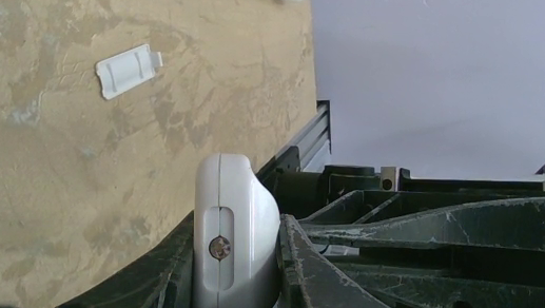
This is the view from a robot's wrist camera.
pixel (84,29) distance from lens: 0.26m
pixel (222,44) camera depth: 0.43m
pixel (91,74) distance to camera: 0.27m
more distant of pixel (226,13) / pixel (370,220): pixel (226,13)
